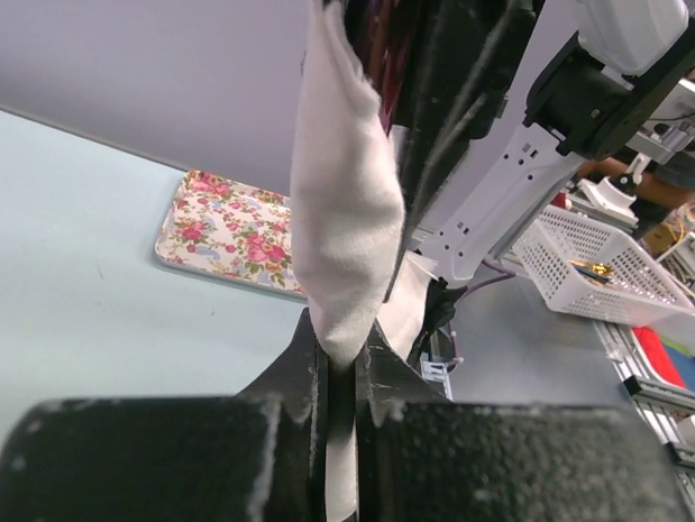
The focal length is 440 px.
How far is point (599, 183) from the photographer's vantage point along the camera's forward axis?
133.5 cm

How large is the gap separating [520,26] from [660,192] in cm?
138.2

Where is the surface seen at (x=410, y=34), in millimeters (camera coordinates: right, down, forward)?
(16, -59, 114)

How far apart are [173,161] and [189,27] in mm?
221

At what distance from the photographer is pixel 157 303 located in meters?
0.519

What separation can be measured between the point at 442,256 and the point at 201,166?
19.65 inches

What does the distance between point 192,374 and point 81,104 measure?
0.524 m

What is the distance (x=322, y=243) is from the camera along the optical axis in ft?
0.295

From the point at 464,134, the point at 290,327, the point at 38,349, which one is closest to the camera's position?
the point at 464,134

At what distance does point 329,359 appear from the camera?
0.099 meters

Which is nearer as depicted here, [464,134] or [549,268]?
[464,134]

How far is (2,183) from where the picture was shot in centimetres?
55.6

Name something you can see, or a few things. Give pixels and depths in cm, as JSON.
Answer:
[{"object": "white basket", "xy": [592, 264], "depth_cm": 106.0}, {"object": "napkin", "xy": [339, 219], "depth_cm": 8.8}]

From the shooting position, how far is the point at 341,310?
9.9 cm

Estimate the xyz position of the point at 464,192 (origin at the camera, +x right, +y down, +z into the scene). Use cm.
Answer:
(22.7, -13.3, 85.3)

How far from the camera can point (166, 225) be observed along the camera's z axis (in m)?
0.601

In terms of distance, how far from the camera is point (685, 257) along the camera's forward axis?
316.1 centimetres

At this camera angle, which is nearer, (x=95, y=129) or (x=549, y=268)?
(x=95, y=129)
